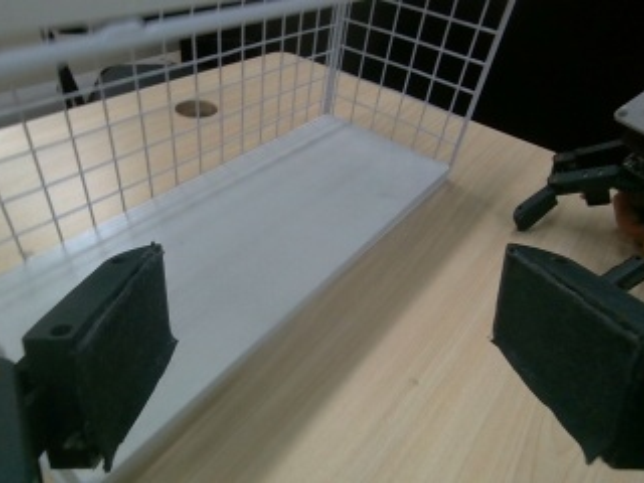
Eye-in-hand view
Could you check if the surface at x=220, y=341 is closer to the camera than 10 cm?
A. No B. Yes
A
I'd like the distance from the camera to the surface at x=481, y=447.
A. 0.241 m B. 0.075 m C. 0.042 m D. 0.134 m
A
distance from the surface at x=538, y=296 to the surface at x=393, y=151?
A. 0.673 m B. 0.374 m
B
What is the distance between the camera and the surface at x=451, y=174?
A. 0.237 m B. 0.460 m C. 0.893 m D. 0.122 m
B
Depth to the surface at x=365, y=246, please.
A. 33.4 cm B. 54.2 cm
A
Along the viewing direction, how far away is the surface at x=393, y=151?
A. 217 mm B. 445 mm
B
